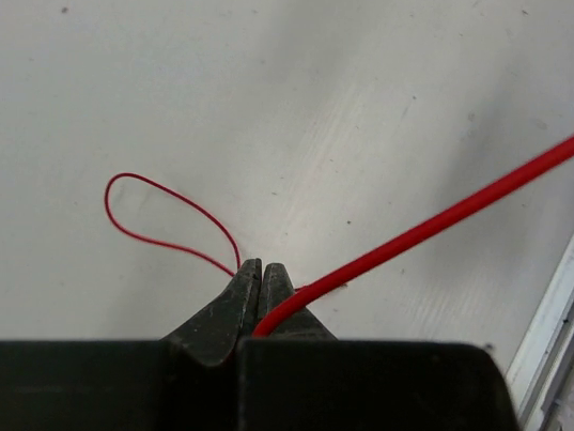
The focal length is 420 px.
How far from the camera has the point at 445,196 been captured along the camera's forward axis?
335 millimetres

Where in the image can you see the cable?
(449, 213)

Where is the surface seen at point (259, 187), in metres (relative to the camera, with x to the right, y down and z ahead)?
(-0.023, -0.023, 0.348)

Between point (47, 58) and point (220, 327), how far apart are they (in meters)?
0.398

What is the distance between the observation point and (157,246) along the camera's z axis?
34.9 centimetres

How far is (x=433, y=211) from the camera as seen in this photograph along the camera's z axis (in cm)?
33.4

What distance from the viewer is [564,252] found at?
322 mm

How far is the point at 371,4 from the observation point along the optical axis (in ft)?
1.193

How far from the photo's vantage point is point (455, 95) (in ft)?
1.135

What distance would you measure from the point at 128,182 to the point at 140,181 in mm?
11

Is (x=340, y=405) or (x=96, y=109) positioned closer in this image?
(x=340, y=405)

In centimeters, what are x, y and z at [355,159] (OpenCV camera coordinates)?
(5.6, -4.5, 34.5)

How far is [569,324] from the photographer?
0.315 meters

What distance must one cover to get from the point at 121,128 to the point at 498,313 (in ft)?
1.133

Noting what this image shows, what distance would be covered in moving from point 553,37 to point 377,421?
1.349 feet

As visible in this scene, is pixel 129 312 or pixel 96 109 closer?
pixel 129 312

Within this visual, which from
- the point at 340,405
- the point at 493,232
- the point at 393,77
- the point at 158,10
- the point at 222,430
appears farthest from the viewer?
the point at 158,10

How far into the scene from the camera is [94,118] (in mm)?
370
